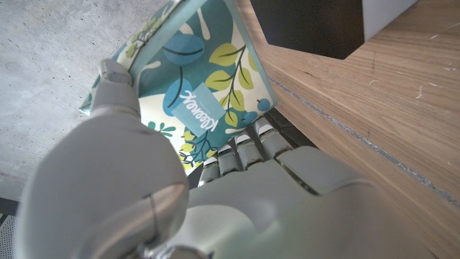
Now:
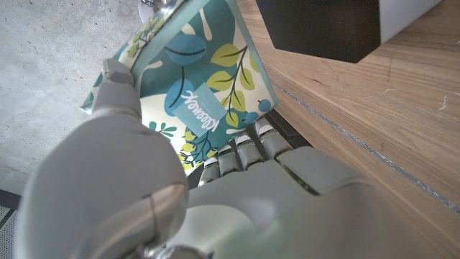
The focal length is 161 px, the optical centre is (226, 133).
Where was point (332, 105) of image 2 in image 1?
[322, 96]
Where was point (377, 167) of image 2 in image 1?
[364, 152]
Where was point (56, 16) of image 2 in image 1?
[38, 11]
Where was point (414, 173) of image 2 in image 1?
[396, 155]
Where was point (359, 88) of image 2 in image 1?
[347, 79]
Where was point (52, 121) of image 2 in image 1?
[41, 123]
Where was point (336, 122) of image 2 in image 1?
[327, 112]
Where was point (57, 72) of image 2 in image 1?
[43, 71]
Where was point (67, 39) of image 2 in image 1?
[51, 37]
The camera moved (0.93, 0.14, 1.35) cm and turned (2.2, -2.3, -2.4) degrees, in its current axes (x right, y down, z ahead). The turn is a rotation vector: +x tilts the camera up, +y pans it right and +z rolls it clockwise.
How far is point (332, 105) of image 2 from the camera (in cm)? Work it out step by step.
In image 1: (322, 96)
Lens distortion: small
Without the rotation = (322, 96) rotated by (-2.2, 2.3, 2.4) degrees = (332, 106)
Parallax in y = 106 − 105 = 1 px, too small to triangulate
Depth ≈ 37.4 cm
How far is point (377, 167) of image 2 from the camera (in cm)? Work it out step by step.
In image 1: (364, 152)
Lens distortion: small
Without the rotation = (364, 152) rotated by (-2.2, 2.3, 2.4) degrees = (375, 165)
Parallax in x = 375 − 377 = -2 px, too small to triangulate
Depth ≈ 35.2 cm
